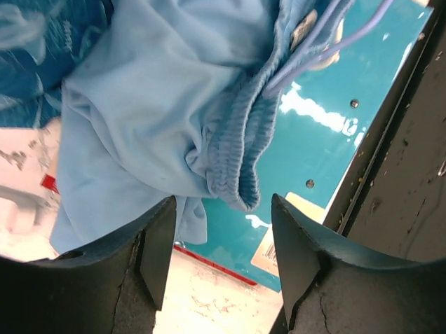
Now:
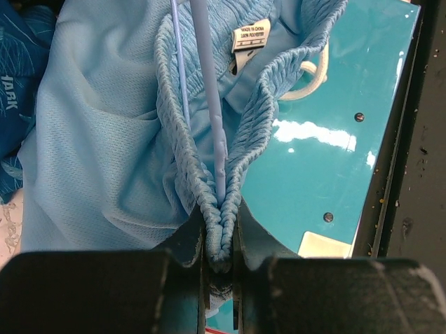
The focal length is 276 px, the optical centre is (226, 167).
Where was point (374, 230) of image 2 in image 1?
[348, 203]
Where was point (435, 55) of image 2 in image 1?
[437, 57]
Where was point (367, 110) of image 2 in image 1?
[362, 99]
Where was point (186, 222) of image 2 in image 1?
on the gripper
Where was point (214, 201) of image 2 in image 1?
moved
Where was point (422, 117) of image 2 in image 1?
[412, 112]
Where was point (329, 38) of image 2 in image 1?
[343, 28]
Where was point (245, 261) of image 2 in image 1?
on the gripper
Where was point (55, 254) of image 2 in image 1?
on the gripper
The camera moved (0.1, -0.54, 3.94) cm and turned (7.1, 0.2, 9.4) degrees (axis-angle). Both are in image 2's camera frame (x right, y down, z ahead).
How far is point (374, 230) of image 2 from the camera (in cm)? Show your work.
Same point in image 1: (348, 203)
Lens distortion: small
Without the rotation = (348, 203) rotated by (-7.1, -0.2, -9.4) degrees = (356, 217)
Parallax in x = 356 - 374 = -18 px
Pixels from centre = 356 - 226 = 130 px
Depth = (focal length * move right - pixels from centre * move ahead) / parallax = (276 * 0.1 - 130 * 3.94) / (-18) = (27.6 - 512.2) / (-18) = -484.6 / (-18) = 26.9 cm
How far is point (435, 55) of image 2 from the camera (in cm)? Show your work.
Same point in image 1: (437, 57)
Lens distortion: small
Without the rotation = (437, 57) rotated by (-7.1, -0.2, -9.4) degrees = (409, 64)
Parallax in x = 409 - 435 = -26 px
Pixels from centre = 409 - 226 = 183 px
Depth = (focal length * move right - pixels from centre * move ahead) / parallax = (276 * 0.1 - 183 * 3.94) / (-26) = (27.6 - 721.02) / (-26) = -693.42 / (-26) = 26.7 cm
